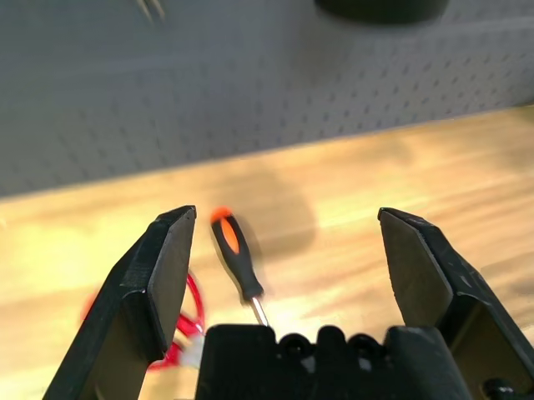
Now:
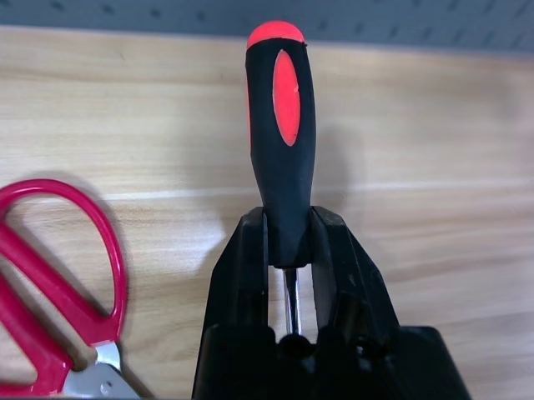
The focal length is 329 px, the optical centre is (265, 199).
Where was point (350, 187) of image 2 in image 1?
[316, 225]
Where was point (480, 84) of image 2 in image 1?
[385, 149]
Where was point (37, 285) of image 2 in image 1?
hidden
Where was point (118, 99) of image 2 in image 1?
[175, 204]
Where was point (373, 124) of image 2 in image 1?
[323, 186]
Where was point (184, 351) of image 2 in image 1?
hidden
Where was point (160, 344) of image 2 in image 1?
hidden
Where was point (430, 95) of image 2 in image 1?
[355, 162]
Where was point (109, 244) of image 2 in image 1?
[186, 281]
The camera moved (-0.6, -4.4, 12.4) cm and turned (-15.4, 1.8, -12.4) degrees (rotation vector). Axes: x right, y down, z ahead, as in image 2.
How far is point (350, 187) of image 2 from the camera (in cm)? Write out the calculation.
Match in image 1: (316, 225)
Lens distortion: small
With the camera's turn undone = (316, 225) rotated by (15.4, -1.8, 12.4) degrees = (309, 146)
Parallax in x = 309 − 350 = -41 px
Pixels from centre = 309 − 265 = 44 px
Depth = (focal length × move right − pixels from centre × move ahead) / parallax = (329 × (-0.6) − 44 × 12.4) / (-41) = (-197.4 − 545.6) / (-41) = -743 / (-41) = 18.1 cm
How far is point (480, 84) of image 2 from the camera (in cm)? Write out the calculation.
Match in image 1: (385, 149)
Lens distortion: small
With the camera's turn undone = (385, 149) rotated by (15.4, -1.8, 12.4) degrees = (400, 83)
Parallax in x = 400 − 480 = -80 px
Pixels from centre = 400 − 265 = 135 px
Depth = (focal length × move right − pixels from centre × move ahead) / parallax = (329 × (-0.6) − 135 × 12.4) / (-80) = (-197.4 − 1674) / (-80) = -1871.4 / (-80) = 23.4 cm
